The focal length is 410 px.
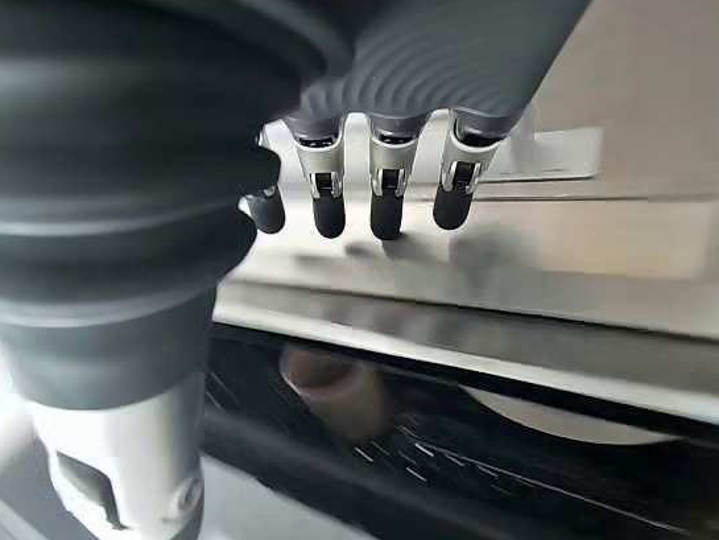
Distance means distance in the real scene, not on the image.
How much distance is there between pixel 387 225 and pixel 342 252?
2.5 cm

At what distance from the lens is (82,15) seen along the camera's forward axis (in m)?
0.038

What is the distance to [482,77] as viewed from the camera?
0.085 metres

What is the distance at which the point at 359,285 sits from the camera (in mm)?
172

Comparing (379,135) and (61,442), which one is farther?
(379,135)

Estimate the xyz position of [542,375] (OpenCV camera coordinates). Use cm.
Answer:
(5.5, 3.2, 12.5)

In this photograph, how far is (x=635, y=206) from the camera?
113 millimetres

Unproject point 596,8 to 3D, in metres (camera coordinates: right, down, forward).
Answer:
(0.072, -0.079, 0.131)

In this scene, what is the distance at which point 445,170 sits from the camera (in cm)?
14.0

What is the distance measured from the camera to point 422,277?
0.162 meters

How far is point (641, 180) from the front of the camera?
0.362 ft

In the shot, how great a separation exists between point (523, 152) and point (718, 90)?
0.155 ft

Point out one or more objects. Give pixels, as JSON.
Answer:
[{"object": "brushed metal door", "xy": [636, 255]}]

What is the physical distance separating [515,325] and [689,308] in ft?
0.154

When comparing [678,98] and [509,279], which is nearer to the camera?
[678,98]

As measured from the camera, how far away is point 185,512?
0.097 metres

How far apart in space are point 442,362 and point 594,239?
0.064 m

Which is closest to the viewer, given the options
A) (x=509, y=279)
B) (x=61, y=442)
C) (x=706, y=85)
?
(x=61, y=442)
